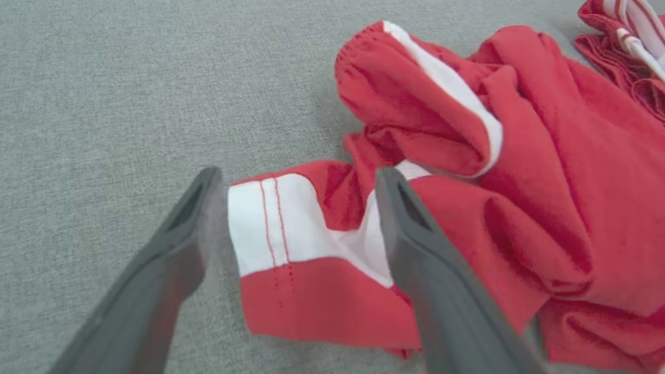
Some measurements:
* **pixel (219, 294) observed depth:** 5.9 in
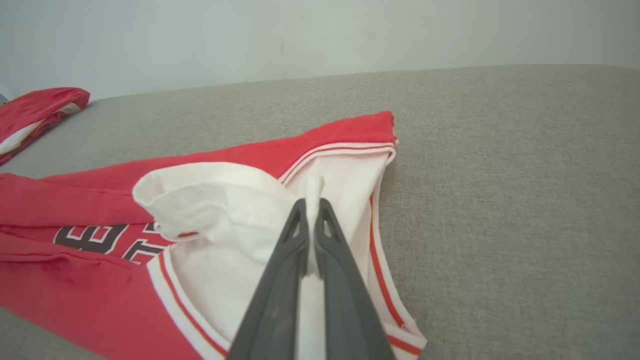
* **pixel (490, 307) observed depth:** 4.7 in
